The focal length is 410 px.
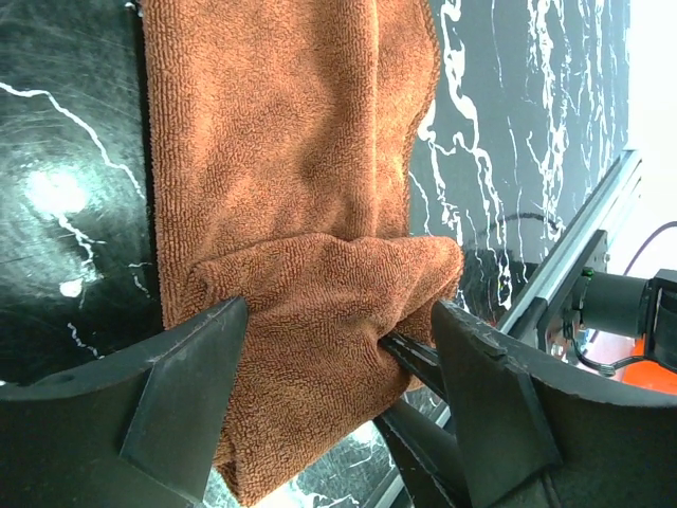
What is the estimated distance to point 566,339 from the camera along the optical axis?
43.6 cm

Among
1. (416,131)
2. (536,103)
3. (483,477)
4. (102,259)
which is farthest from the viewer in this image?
(536,103)

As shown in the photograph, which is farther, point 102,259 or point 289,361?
point 289,361

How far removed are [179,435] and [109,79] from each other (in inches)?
4.04

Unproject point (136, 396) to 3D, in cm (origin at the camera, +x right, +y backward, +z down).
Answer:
(-3.7, -7.5, 2.5)

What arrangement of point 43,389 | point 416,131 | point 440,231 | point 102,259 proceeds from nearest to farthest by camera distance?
1. point 43,389
2. point 102,259
3. point 416,131
4. point 440,231

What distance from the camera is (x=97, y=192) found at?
12.3 cm

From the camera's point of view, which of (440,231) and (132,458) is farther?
(440,231)

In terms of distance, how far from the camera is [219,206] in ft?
0.48

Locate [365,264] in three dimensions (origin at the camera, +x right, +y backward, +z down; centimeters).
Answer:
(1.0, -16.9, 0.2)

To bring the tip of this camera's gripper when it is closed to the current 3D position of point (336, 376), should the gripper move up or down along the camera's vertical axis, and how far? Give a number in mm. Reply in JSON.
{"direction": "down", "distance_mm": 26}

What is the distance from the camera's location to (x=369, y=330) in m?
0.17

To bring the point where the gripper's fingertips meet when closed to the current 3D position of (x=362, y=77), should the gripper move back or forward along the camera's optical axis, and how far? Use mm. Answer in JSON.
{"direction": "forward", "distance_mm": 21}

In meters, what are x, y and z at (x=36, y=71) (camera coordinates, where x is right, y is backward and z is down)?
(-0.081, -0.109, -0.050)

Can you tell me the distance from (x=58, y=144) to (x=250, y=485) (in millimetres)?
123

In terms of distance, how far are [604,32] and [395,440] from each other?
477 millimetres

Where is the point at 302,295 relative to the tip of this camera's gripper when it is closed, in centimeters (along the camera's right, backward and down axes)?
(-1.3, -1.0, -0.5)

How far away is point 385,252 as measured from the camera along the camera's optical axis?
0.17 meters

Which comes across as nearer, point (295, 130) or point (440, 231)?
point (295, 130)

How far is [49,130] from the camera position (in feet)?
0.37

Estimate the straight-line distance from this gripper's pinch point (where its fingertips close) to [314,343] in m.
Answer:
0.02

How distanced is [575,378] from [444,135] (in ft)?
0.63

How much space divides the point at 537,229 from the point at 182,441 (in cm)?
35.3

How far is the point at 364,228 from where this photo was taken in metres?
0.18

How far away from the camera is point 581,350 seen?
0.50m

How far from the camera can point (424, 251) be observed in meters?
0.19
